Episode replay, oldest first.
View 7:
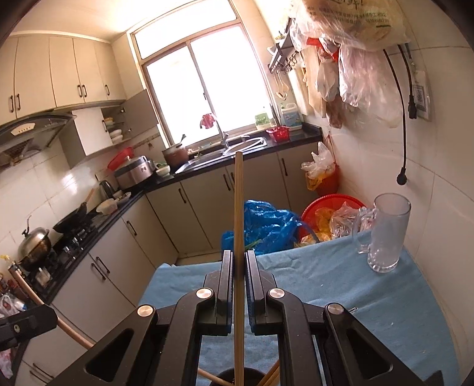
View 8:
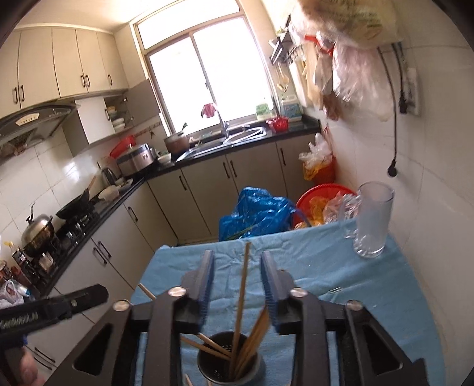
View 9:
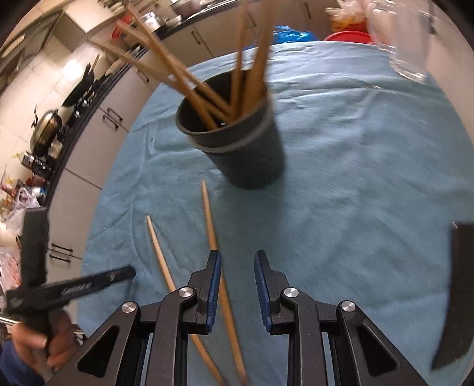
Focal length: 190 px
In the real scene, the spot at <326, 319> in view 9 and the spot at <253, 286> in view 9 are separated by 0.11 meters, point to point.
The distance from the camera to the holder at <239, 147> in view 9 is 0.14 meters.
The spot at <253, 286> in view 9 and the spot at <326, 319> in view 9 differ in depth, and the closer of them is the spot at <326, 319> in view 9.
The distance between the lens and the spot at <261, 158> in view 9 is 0.16 meters.
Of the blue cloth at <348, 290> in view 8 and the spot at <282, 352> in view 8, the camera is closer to the spot at <282, 352> in view 8.
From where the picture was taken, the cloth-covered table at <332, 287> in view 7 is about 0.32 meters away.
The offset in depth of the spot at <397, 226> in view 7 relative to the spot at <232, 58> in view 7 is -1.28 meters.
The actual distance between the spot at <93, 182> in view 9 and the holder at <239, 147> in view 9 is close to 1.00 meters.
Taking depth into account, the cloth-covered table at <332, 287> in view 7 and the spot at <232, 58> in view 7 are 1.94 meters apart.
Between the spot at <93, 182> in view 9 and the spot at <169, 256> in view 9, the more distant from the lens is the spot at <93, 182> in view 9.
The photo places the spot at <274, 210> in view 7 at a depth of 0.79 meters.
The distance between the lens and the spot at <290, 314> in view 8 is 0.07 meters.
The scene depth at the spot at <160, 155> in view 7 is 1.85 meters.
